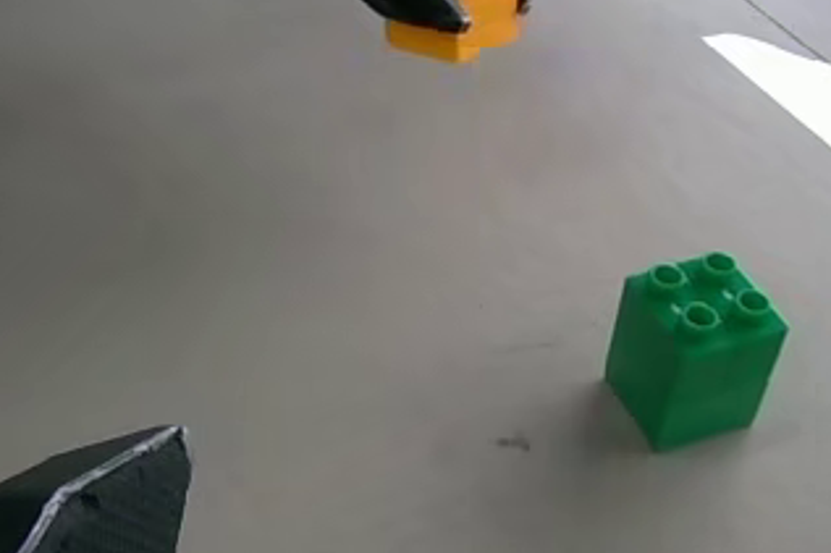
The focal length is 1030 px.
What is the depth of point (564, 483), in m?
0.262
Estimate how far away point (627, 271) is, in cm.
32.2
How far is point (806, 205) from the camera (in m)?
0.353
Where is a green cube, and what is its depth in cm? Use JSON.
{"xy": [698, 334], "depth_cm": 25.0}
